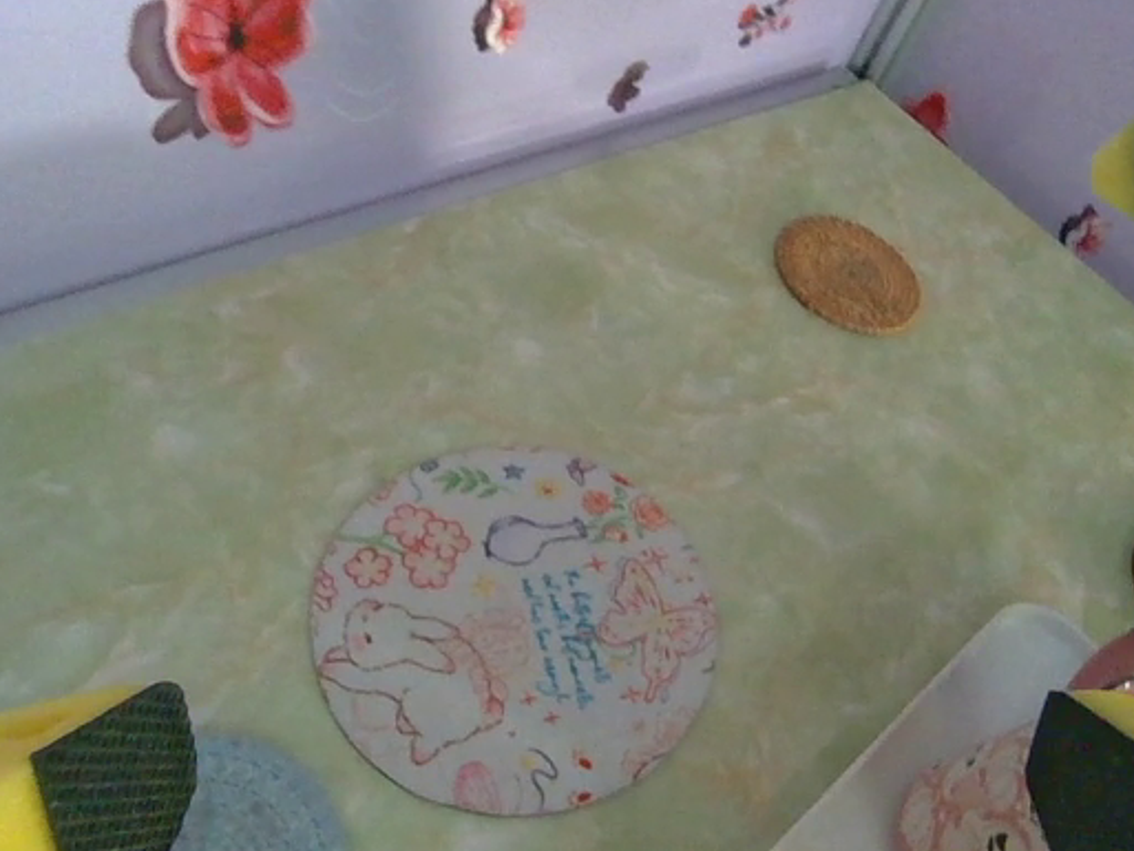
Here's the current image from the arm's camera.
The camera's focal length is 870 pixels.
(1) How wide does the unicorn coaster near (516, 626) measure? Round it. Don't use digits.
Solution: Eighteen centimetres
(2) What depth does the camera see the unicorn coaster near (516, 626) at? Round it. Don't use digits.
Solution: Thirty-nine centimetres
